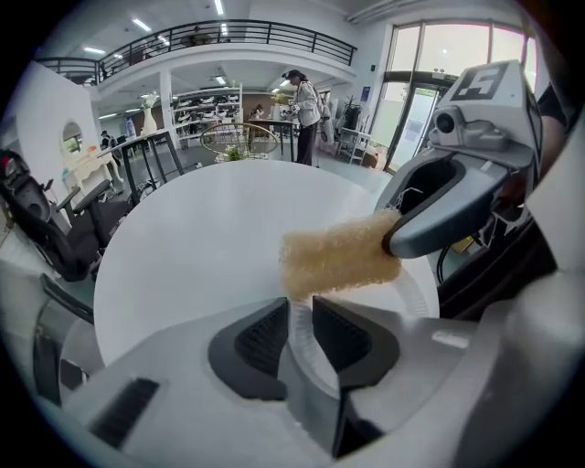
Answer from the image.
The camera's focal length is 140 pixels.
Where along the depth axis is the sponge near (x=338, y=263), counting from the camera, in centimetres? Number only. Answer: 9.0
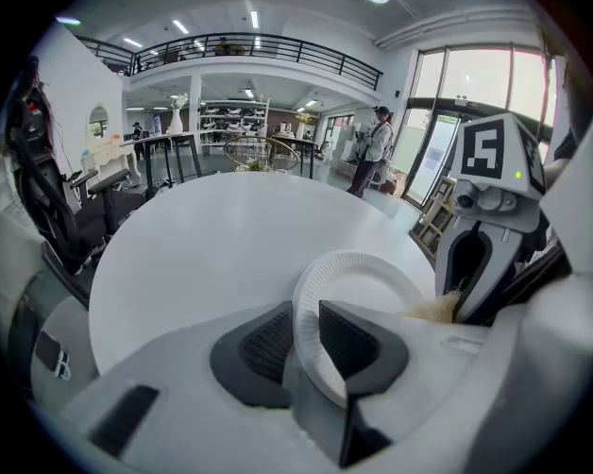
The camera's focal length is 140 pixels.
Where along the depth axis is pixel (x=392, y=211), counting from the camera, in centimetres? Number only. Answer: 201.3
